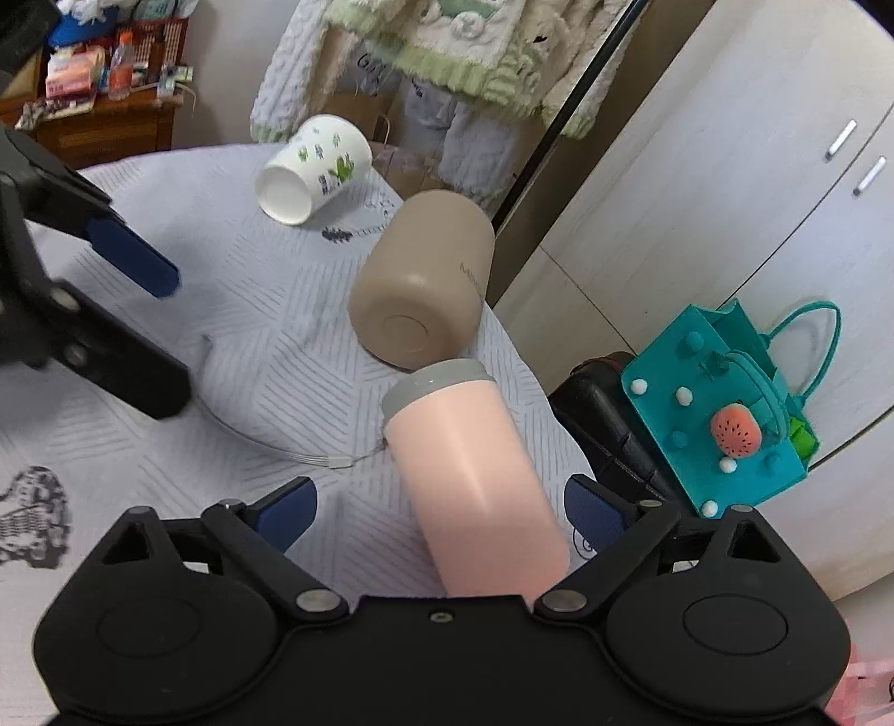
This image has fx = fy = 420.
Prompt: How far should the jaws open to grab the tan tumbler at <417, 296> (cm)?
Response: Approx. 6.9 centimeters

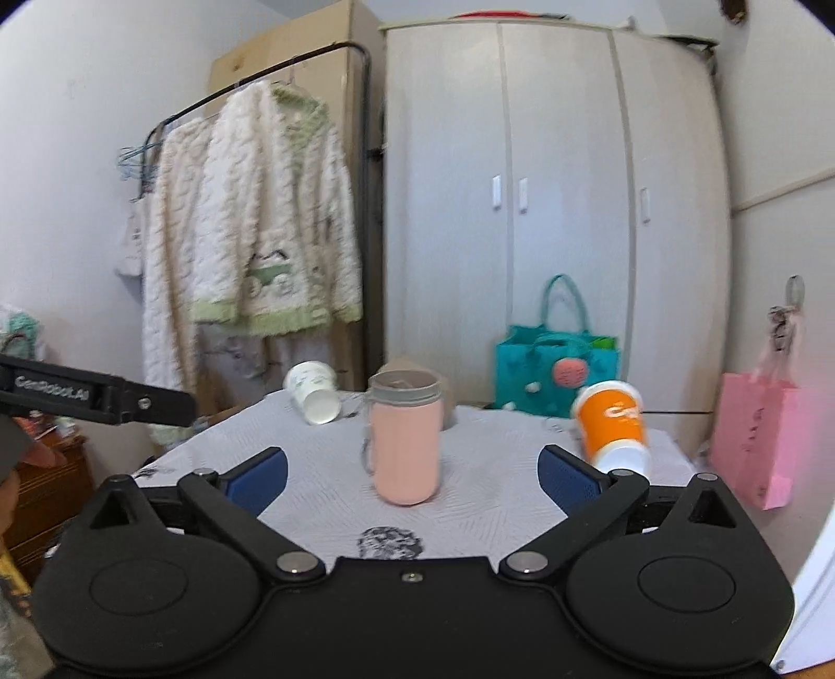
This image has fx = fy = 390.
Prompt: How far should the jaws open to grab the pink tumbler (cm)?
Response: Approx. 5.8 centimeters

